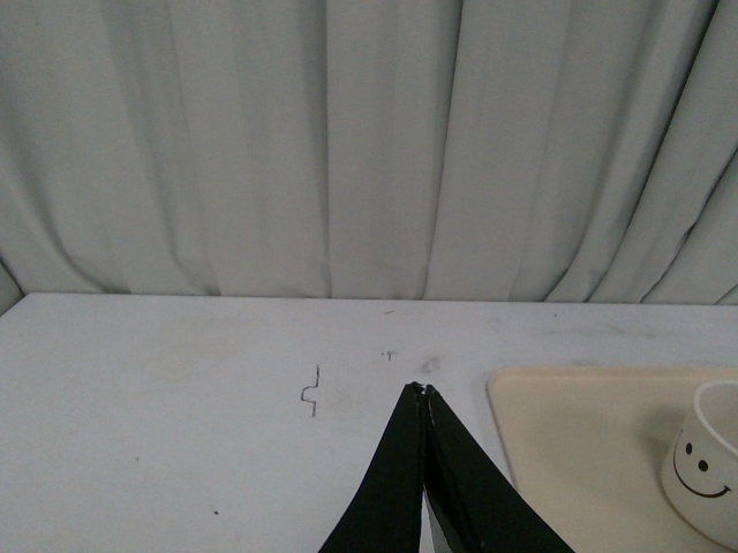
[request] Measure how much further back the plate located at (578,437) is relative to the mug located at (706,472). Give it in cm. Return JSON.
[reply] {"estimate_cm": 9.6}
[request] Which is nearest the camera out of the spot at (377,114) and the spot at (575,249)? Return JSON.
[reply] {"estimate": "spot at (377,114)"}
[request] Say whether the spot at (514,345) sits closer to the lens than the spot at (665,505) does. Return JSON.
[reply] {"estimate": false}
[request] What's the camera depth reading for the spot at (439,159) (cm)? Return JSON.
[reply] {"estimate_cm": 47.2}
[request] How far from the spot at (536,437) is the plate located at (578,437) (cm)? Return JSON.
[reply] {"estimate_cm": 3.8}
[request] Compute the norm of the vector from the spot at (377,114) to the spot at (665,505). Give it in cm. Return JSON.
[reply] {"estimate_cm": 41.1}
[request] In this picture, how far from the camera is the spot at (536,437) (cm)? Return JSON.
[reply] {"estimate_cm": 41.0}
